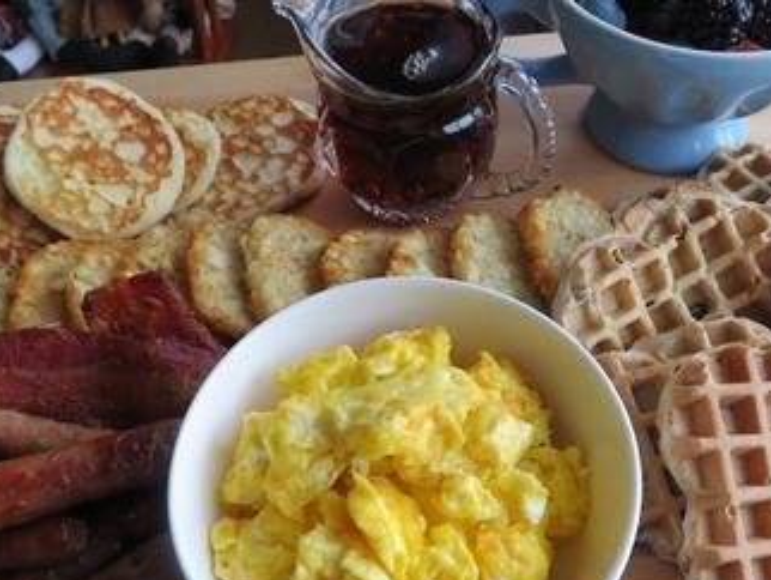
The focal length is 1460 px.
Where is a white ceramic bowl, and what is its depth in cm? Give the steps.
Location: (470, 336)
Edges: (192, 408), (633, 533)
Size in pixels = sqrt((633 - 192)**2 + (533 - 408)**2) = 458 px
Actual size ~ 15.0 cm
Distance from the camera = focal length * actual size / size in pixels = 1460 * 15.0 / 458 = 47.8 cm
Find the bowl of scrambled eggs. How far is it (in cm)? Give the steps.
Location: (405, 494)
Edges: (171, 514), (635, 475)
Size in pixels = sqrt((635 - 171)**2 + (514 - 475)**2) = 466 px
Actual size ~ 14.7 cm
Distance from the camera = focal length * actual size / size in pixels = 1460 * 14.7 / 466 = 46.1 cm
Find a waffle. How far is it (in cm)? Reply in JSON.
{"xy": [767, 499], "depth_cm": 50.0}
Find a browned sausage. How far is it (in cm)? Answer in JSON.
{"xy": [29, 487], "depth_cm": 48.5}
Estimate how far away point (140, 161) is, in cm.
60.8
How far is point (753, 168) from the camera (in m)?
0.608
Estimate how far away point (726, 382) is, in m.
0.517
